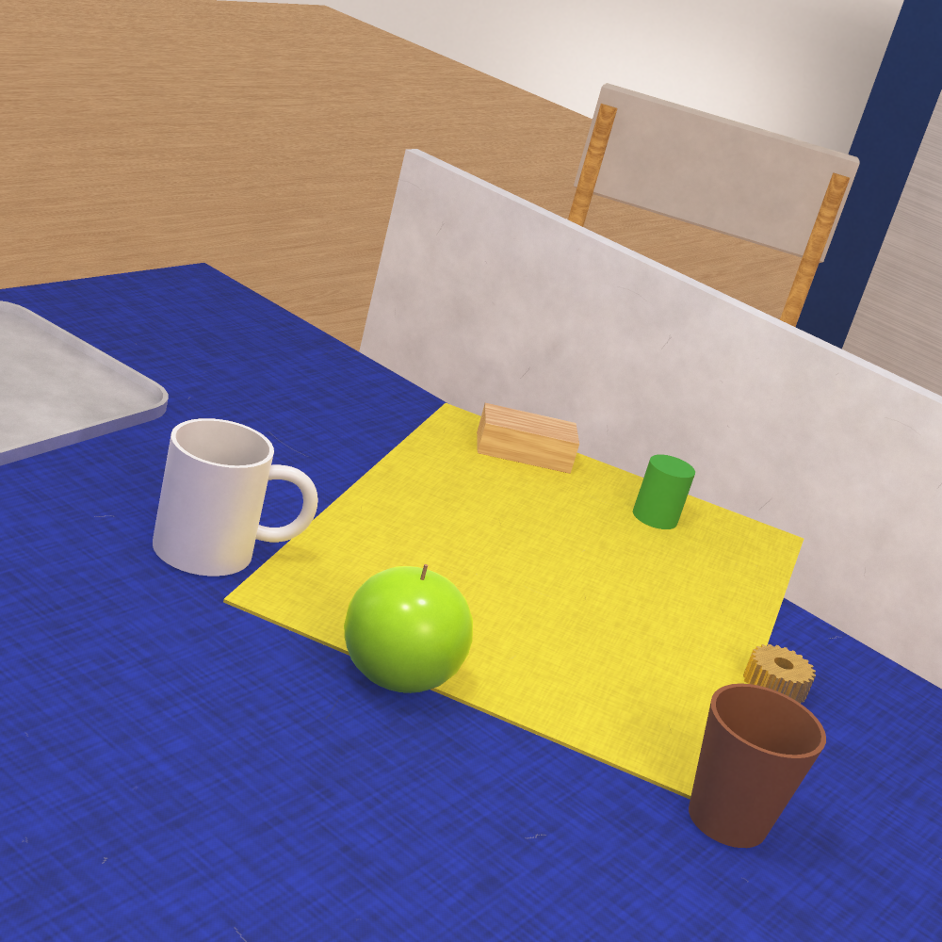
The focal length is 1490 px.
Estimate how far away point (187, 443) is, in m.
1.020
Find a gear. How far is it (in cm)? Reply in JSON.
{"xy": [780, 672], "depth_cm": 103.9}
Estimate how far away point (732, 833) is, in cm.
87.8
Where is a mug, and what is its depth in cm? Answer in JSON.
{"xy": [220, 497], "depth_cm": 97.9}
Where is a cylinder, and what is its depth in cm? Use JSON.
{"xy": [663, 492], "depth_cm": 122.2}
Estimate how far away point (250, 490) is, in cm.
98.7
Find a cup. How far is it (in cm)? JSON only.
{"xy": [747, 772], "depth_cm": 85.3}
